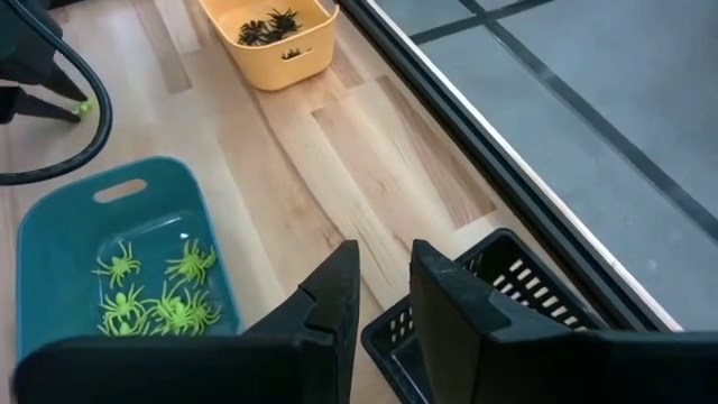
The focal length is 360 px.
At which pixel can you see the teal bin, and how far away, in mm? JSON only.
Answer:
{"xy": [112, 258], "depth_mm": 261}

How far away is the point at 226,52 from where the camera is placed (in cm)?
38.1

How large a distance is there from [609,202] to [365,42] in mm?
1259

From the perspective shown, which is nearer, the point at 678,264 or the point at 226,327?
the point at 226,327

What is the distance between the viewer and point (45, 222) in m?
0.23

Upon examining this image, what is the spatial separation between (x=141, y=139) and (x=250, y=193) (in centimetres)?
11.9

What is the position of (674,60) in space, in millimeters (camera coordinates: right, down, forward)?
(1442, -628, 1638)

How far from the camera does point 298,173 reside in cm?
30.6

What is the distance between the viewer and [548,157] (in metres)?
1.37

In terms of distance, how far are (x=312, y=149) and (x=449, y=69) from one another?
4.769ft

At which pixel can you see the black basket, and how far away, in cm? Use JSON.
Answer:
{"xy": [507, 258], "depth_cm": 22.7}

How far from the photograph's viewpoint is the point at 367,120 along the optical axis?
0.33 metres

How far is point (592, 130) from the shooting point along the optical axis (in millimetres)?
1433

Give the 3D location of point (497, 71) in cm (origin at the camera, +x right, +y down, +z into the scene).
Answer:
(61.8, -56.0, 159.7)

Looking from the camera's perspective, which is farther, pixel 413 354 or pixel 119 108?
pixel 119 108

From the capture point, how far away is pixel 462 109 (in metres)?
0.32

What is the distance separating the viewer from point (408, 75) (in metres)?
0.34

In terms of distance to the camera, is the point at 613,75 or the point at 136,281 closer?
the point at 136,281

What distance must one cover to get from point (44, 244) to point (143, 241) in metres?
0.06
